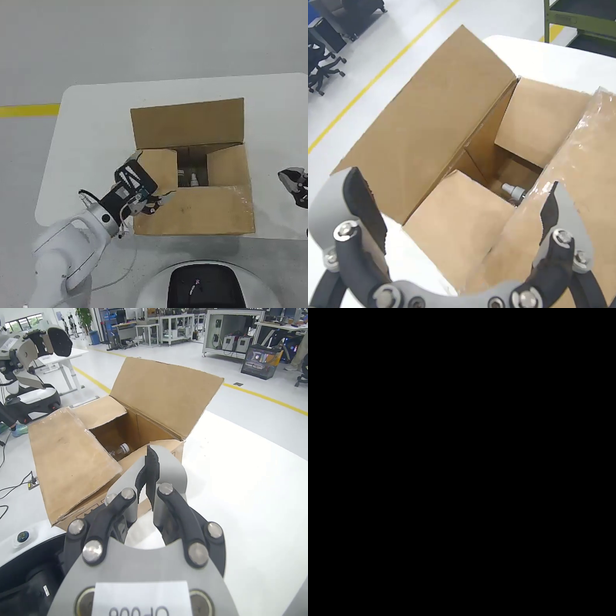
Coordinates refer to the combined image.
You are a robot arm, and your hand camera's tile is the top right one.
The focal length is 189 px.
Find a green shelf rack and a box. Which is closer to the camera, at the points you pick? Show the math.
Green shelf rack: at (568, 3), depth ≈ 81.7 cm
Box: at (433, 121), depth ≈ 29.4 cm
Comparison: 29.4 < 81.7
Closer to the camera: box
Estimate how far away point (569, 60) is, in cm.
48.8
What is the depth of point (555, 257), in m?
0.075
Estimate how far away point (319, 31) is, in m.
2.637
